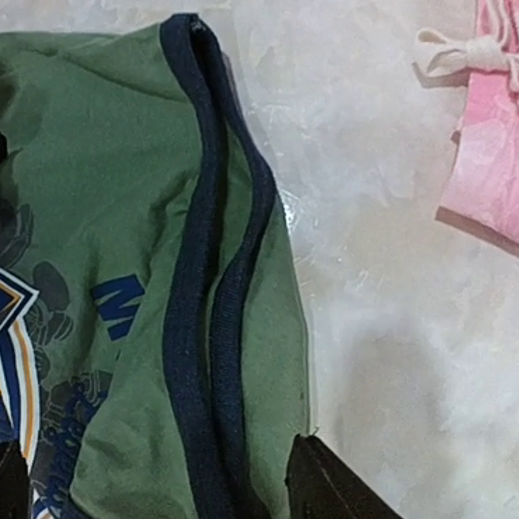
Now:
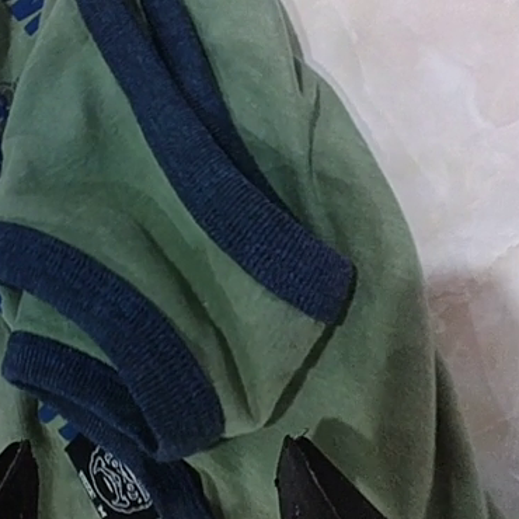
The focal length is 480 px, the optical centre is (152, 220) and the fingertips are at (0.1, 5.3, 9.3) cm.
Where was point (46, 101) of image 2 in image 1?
[123, 425]
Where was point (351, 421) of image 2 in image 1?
out of view
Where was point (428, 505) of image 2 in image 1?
out of view
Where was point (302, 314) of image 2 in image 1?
out of view
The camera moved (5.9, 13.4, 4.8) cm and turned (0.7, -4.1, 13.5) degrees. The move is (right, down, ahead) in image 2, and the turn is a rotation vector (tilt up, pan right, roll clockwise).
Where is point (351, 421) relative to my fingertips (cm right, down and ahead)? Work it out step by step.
Match in image 1: out of view, so can't triangulate
Depth ≈ 10.6 cm
Right of the camera ≈ 5.0 cm
Down from the camera ≈ 5.1 cm
From the fingertips = (right, down, depth) − fingertips = (5.0, 5.1, 10.6) − (0.1, 5.3, 9.3) = (4.9, -0.2, 1.3) cm
Is that point where the fingertips would close? maybe
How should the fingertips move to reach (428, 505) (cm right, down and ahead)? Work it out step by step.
Match in image 1: out of view, so can't triangulate
Depth ≈ 9.7 cm
Right of the camera ≈ 7.3 cm
Down from the camera ≈ 7.6 cm
From the fingertips = (right, down, depth) − fingertips = (7.3, 7.6, 9.7) − (0.1, 5.3, 9.3) = (7.2, 2.3, 0.4) cm
Is that point where the fingertips would close? no
